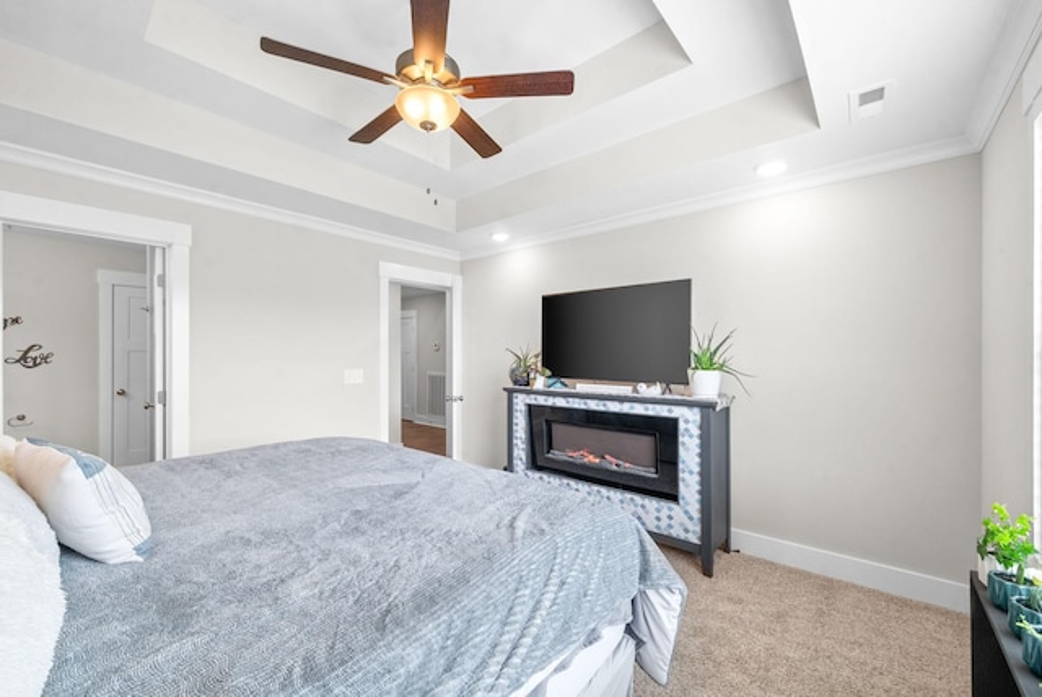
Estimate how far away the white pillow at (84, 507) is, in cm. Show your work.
Opposite edges: (2, 468), (150, 522)
Actual span ≈ 37.2 cm
Span in the image = √((150 − 2)² + (522 − 468)²) = 158 px
Focal length ≈ 450 px
Distance = focal length × actual span ÷ span in the image = 450 × 37.2 ÷ 158 = 105.9 cm
